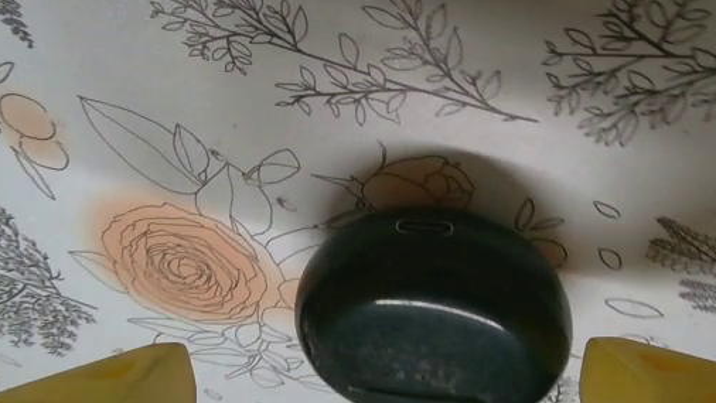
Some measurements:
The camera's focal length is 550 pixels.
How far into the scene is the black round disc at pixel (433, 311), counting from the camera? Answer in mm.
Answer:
about 84 mm
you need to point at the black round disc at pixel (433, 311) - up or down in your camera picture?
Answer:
up
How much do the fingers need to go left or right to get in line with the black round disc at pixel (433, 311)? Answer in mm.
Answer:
right 7 mm
